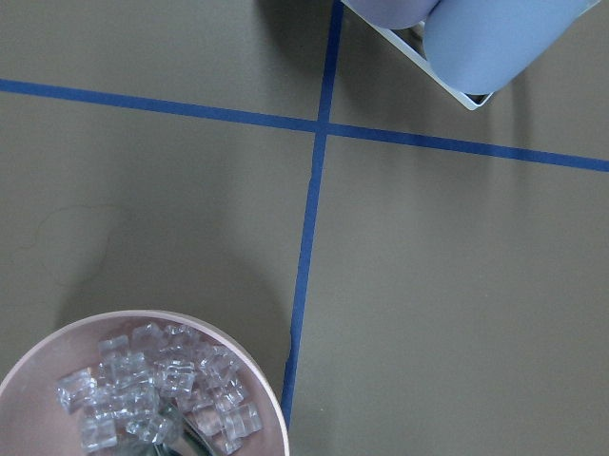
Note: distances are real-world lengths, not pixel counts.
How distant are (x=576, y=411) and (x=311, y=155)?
33.2cm

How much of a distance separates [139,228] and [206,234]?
0.06 meters

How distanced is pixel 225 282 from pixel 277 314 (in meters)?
0.05

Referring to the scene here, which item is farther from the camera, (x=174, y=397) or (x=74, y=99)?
(x=74, y=99)

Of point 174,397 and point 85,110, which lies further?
point 85,110

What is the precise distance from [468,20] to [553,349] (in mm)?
294

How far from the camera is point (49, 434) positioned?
0.33 meters

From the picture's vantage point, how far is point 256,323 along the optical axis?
382 millimetres

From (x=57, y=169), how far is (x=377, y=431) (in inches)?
14.11

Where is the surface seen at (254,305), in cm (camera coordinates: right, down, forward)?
(-4.4, 6.9, 38.2)

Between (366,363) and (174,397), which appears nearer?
(174,397)

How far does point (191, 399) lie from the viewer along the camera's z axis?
348mm

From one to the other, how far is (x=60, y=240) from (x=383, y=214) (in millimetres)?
278

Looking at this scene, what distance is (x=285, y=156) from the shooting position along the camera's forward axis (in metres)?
0.38

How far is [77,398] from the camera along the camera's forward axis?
336mm

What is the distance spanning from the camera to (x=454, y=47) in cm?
29.6

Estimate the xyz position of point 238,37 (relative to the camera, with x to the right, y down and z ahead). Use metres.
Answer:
(-0.057, -0.162, 0.376)

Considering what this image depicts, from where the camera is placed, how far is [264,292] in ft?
1.25

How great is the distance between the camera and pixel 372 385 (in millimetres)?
388

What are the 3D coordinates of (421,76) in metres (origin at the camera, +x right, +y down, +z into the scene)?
(0.100, -0.131, 0.382)

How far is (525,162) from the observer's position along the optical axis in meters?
0.39
